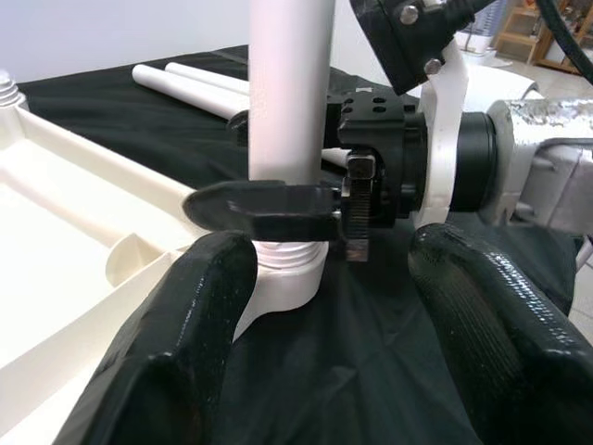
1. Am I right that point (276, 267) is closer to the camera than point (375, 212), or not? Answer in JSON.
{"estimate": false}
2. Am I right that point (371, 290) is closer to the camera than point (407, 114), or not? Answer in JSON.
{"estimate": false}
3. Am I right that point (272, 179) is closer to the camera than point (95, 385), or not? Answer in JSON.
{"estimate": false}
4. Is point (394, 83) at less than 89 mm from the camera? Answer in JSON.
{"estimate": false}
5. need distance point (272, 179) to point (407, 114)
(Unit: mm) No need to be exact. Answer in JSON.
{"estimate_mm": 63}
